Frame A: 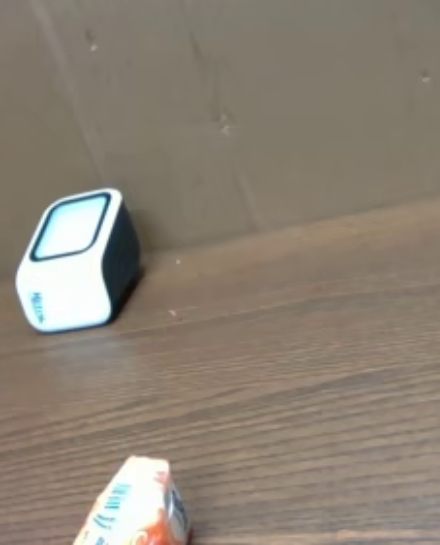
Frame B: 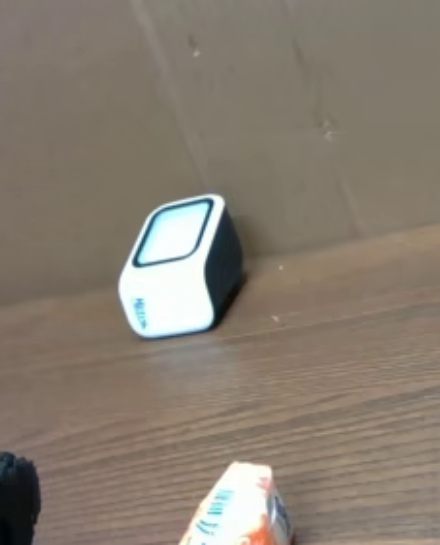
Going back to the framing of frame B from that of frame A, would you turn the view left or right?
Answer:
Left
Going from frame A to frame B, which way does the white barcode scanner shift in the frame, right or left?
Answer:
Right
